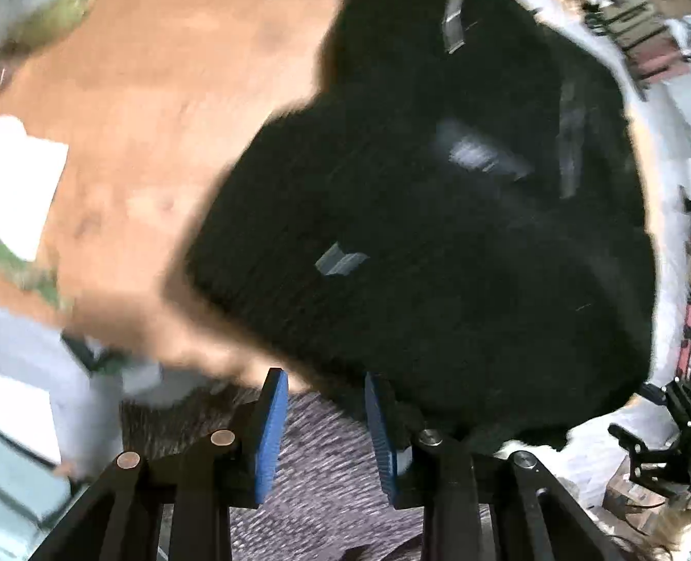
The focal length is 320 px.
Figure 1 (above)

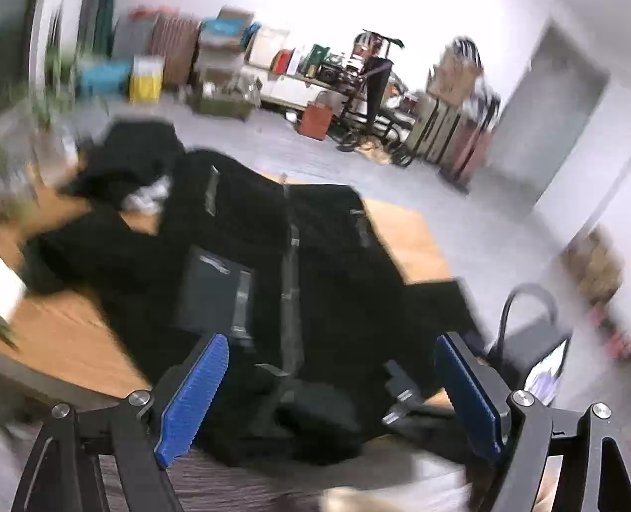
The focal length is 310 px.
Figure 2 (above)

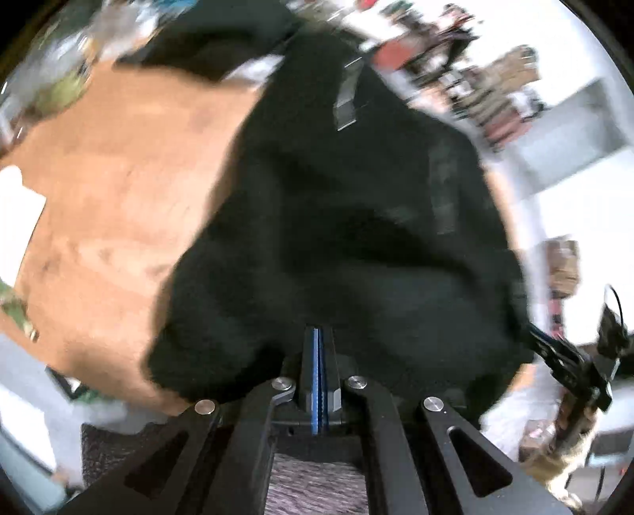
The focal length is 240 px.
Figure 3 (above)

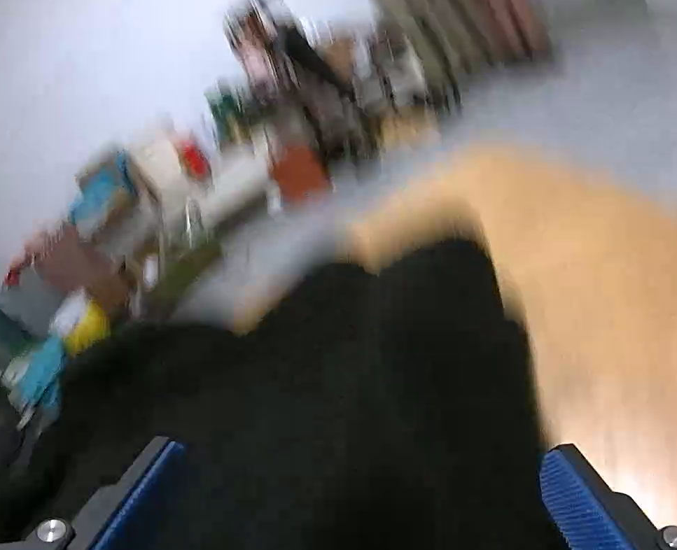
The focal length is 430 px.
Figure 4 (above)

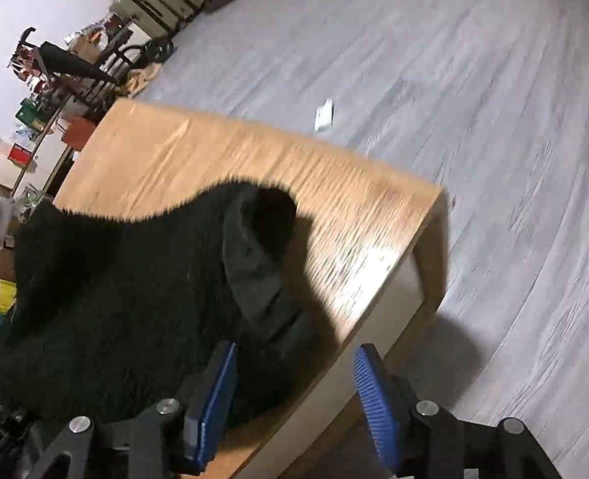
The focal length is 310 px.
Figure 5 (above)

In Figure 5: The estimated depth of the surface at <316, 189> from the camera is 20.7 cm.
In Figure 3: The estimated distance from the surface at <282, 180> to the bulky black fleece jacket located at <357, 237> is 9.9 cm.
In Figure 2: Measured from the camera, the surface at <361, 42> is 188.5 cm away.
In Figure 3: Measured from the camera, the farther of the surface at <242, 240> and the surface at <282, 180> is the surface at <282, 180>.
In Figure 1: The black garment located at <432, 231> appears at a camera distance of 23.6 cm.
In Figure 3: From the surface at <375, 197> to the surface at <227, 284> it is 19.4 cm.
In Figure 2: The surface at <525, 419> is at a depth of 6.0 cm.
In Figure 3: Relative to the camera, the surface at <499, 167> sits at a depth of 197.2 cm.
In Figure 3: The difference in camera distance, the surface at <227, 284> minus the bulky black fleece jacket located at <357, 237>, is -5.6 cm.
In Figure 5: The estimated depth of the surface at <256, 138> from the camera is 25.4 cm.
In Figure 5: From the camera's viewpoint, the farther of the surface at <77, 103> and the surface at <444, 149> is the surface at <77, 103>.
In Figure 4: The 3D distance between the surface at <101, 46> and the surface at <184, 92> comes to 61.5 cm.
